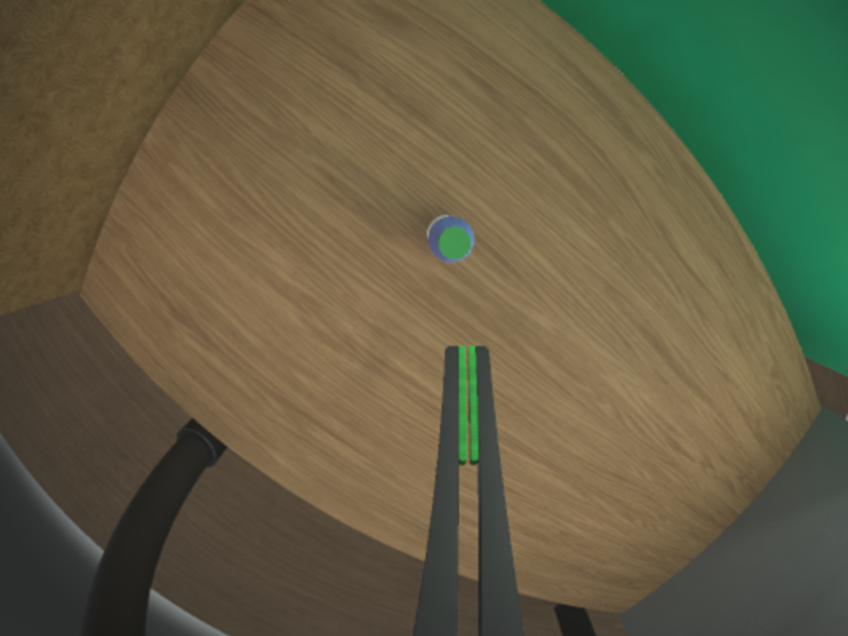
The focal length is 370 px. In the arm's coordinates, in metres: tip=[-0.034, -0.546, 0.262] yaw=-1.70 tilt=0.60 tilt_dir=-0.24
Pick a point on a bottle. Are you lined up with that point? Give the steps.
Bottle: pixel (450, 238)
Spot straight below the gripper: (437, 257)
Offset right in the image ≈ 0.009 m
Offset up in the image ≈ 0.023 m
Image right, in the arm's axes = (cos(yaw), sin(yaw)) = (cos(-1.70), sin(-1.70)) = (-0.129, -0.992)
Image up, in the arm's axes = (-sin(yaw), cos(yaw)) = (0.992, -0.129)
Move = offset right × image right + offset up × image up = 0.009 × (-0.129, -0.992) + 0.023 × (0.992, -0.129) = (0.022, -0.012) m
New position = tip + move = (-0.034, -0.546) + (0.022, -0.012) = (-0.012, -0.558) m
Distance to move = √(0.022² + (-0.012)²) = 0.025 m
Lined up (within 0.02 m)? 0.025 ≥ 0.02, so no
